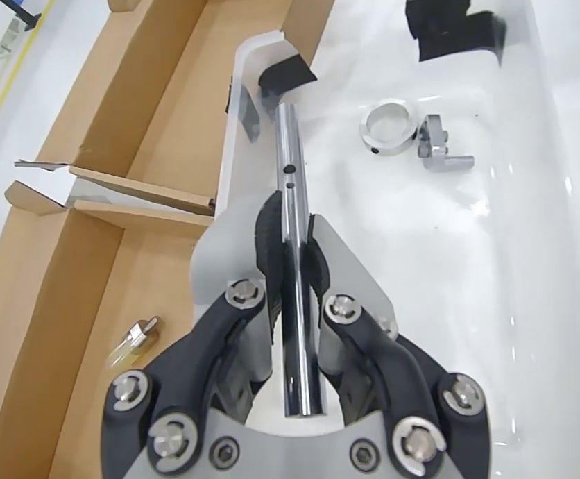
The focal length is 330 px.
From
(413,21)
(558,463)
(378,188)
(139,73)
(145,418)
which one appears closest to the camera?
(145,418)

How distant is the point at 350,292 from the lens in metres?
0.095

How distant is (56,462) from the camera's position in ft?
1.071

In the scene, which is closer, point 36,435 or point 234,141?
point 234,141

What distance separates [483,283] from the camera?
9.11 inches

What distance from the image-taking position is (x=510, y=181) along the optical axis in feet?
0.787

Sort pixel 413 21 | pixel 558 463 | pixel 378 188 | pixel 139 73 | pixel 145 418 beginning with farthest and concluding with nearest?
pixel 139 73, pixel 378 188, pixel 413 21, pixel 558 463, pixel 145 418

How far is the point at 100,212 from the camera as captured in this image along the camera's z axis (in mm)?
318

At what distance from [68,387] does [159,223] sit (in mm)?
194

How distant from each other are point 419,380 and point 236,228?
0.070 m

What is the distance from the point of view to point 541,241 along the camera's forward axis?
0.224 m

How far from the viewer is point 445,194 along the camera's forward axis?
255 millimetres

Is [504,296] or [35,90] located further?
[35,90]

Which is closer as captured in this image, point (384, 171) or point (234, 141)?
point (234, 141)

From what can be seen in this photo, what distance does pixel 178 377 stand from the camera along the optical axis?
0.237 feet

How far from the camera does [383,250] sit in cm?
26.3

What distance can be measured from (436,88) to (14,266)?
0.559m

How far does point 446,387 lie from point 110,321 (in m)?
0.360

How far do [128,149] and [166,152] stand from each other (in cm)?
5.7

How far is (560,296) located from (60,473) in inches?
18.19

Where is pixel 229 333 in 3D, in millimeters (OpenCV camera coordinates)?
(-15, 23, 83)

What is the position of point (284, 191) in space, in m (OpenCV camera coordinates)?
(-0.002, -0.020, 0.138)

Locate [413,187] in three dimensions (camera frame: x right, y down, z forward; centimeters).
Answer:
(10.0, -4.2, 26.6)
